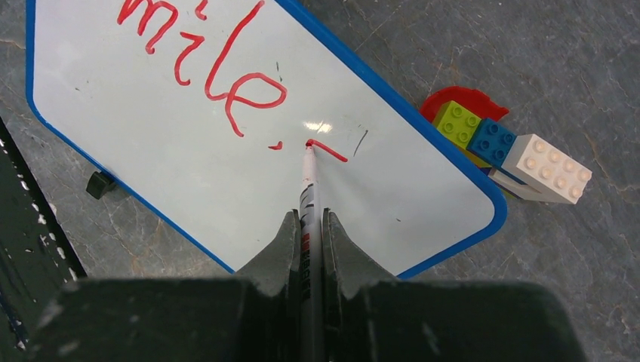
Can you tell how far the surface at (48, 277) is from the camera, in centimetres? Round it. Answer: Roughly 29 cm
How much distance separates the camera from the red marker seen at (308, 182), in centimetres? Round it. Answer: Roughly 16 cm
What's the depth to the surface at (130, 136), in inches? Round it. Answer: Roughly 9 in
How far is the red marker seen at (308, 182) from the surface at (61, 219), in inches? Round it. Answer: Roughly 10 in
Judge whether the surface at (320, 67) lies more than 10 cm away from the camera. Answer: Yes
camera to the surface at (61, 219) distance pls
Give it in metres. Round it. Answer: Roughly 0.29 m
